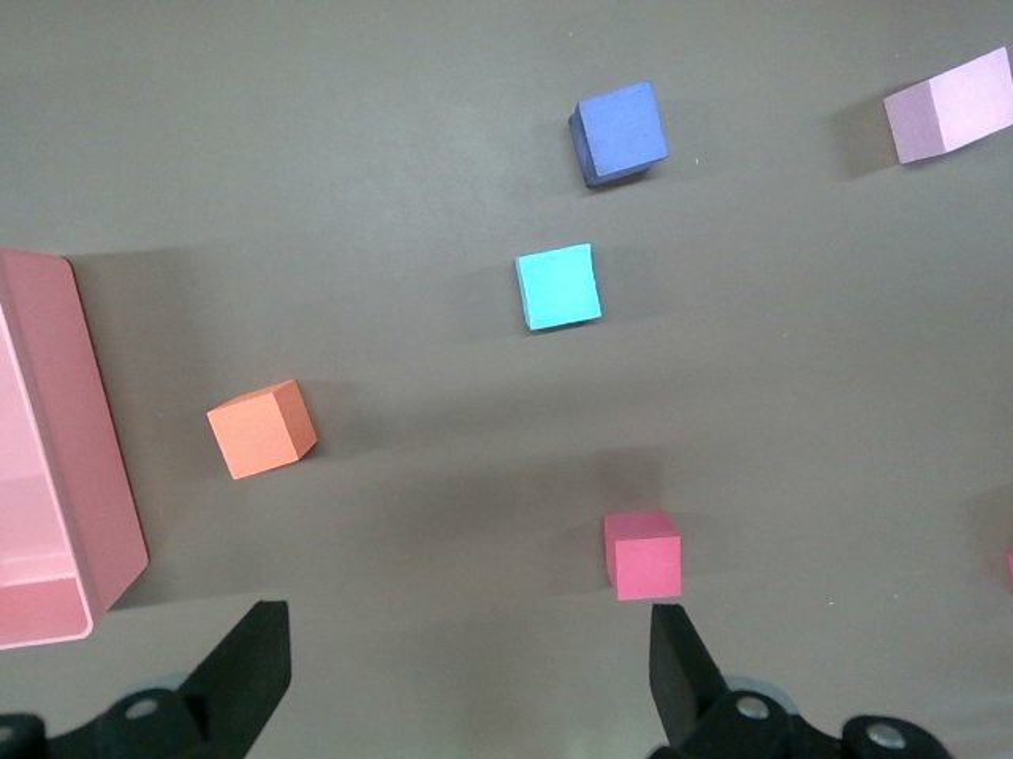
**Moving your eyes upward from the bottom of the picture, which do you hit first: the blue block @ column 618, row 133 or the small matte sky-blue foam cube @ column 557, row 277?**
the small matte sky-blue foam cube

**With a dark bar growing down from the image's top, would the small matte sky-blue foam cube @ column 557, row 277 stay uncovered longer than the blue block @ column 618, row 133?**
yes

